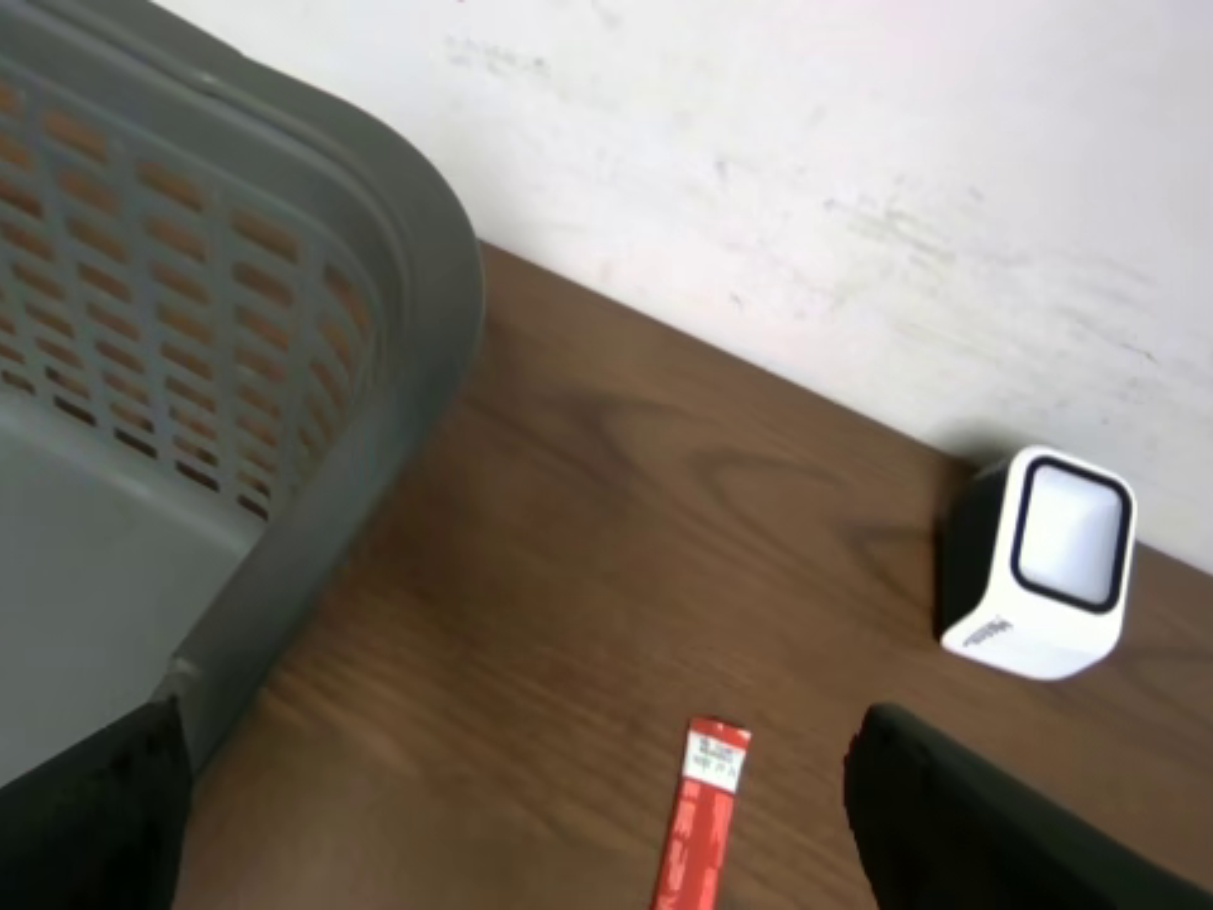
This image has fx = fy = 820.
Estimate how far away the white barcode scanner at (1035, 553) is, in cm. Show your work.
Real size: about 14.0 cm
Edge pixels: (1018, 673), (1050, 451)
Size in the image = sqrt((1050 - 1018)^2 + (673 - 451)^2) = 224 px
Distance from the camera = focal length * real size / size in the image = 820 * 14.0 / 224 = 51.2 cm
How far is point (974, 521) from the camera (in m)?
0.524
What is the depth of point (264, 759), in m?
0.402
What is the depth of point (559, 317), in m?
0.581
